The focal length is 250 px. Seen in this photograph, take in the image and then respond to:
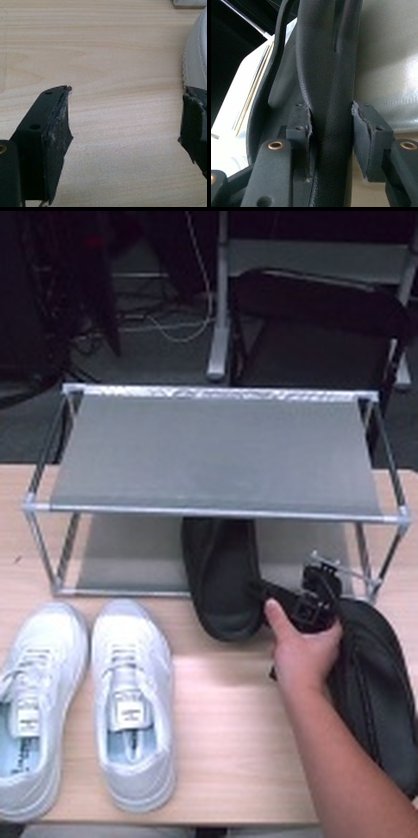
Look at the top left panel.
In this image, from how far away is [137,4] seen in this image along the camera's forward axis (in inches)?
8.98

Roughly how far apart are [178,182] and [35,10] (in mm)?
169

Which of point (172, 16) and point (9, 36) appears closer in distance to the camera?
point (9, 36)

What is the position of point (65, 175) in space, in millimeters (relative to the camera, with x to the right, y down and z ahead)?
(-19, 35, 126)

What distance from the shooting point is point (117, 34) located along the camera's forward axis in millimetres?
197

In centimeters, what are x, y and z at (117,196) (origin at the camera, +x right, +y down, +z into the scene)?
(0.7, 4.4, 12.2)

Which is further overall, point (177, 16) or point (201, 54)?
point (177, 16)

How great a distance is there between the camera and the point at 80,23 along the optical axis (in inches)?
7.91

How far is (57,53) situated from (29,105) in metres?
0.048

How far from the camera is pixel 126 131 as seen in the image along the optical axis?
0.475 ft

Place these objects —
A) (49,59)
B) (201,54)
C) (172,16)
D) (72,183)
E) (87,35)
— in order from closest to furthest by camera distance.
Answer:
(72,183) → (201,54) → (49,59) → (87,35) → (172,16)

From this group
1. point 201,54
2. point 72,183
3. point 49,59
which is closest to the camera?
point 72,183

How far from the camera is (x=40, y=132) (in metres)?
0.071

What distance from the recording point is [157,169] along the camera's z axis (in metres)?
0.133

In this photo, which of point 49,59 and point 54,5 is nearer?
point 49,59

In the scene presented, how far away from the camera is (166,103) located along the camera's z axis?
0.525 ft

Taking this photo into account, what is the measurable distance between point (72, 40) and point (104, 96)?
57 millimetres

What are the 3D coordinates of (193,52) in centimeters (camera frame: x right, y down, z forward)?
(5.8, -3.3, 16.1)

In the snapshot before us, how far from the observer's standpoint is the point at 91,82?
16.4cm

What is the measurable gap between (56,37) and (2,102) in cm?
6.7

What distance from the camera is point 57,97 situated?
3.59 inches

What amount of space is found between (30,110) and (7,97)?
0.245 feet

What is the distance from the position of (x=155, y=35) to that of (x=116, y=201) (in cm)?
13.6
